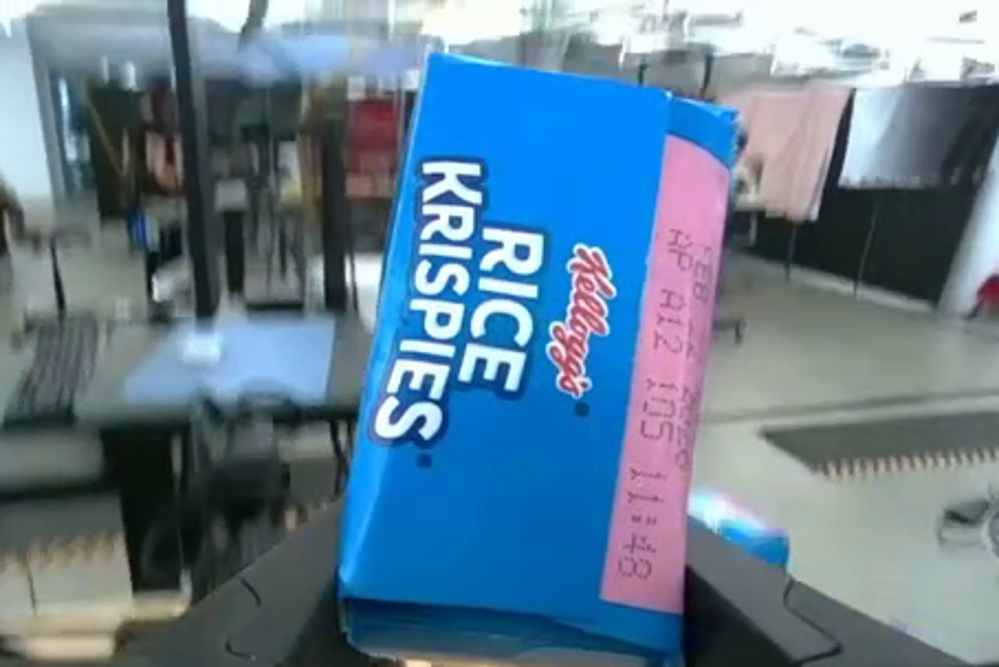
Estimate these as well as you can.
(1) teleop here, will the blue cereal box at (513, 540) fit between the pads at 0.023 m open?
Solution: No.
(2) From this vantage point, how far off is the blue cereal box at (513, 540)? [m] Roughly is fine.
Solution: About 0.07 m.
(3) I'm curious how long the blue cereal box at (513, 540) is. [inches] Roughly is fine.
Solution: About 3 in.
